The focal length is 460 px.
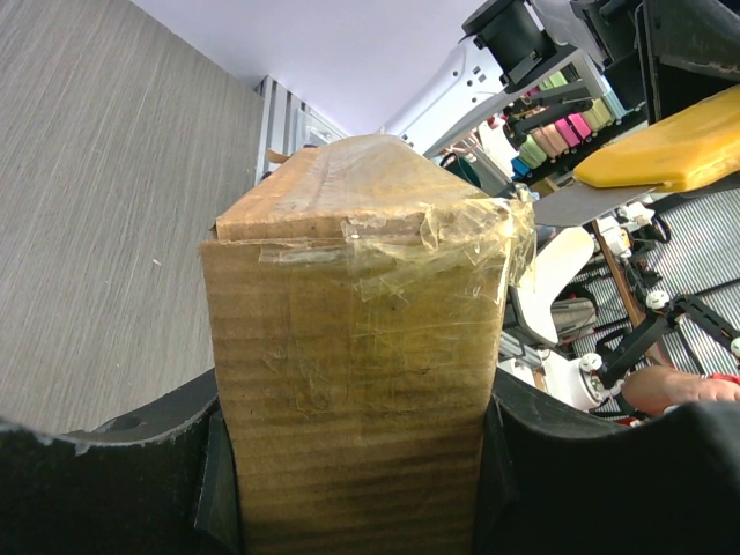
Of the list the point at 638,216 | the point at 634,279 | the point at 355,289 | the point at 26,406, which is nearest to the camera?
the point at 355,289

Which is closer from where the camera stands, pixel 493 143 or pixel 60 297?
pixel 60 297

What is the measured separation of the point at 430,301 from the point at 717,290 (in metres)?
3.972

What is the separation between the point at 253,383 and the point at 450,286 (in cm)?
4.1

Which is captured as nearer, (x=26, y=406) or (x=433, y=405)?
(x=433, y=405)

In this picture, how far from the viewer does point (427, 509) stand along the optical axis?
9.6 centimetres

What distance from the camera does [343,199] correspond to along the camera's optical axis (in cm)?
8.7

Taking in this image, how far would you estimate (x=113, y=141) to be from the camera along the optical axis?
46.4cm

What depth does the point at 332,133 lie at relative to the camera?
80.9 centimetres

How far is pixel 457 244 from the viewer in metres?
0.078

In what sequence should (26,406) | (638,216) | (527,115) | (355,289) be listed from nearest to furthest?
(355,289) < (26,406) < (527,115) < (638,216)

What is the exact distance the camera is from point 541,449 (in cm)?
6.2

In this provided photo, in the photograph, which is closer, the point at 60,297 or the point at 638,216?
the point at 60,297

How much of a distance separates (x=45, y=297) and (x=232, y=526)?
0.356 metres

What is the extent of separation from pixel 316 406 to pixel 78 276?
38.0 centimetres

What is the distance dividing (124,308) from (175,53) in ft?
1.227

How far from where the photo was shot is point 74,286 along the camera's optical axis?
37.7 centimetres

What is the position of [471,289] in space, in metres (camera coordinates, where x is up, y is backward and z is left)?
(-0.002, -0.081, -0.018)

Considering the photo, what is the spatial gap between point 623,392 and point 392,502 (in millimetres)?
1000

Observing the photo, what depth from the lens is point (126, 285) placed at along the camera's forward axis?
41.1 cm

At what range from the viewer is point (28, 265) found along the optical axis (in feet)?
1.172

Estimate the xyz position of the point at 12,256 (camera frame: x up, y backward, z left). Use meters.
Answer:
(0.019, -0.351, 0.281)

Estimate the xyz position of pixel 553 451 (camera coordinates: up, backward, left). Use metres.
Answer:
(-0.022, -0.059, -0.024)
